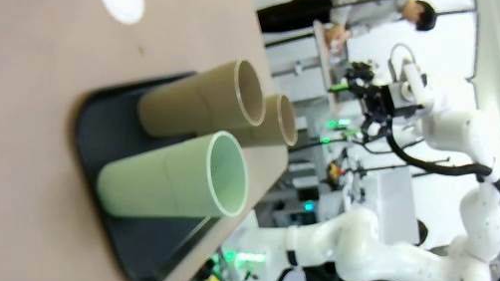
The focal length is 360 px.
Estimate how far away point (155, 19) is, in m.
0.53
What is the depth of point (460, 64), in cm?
329.9
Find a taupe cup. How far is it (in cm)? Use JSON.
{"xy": [208, 102], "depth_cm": 42.2}
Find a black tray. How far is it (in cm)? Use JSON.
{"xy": [151, 246], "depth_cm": 48.3}
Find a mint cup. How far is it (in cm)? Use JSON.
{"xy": [195, 177], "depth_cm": 32.9}
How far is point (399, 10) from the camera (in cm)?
205.5
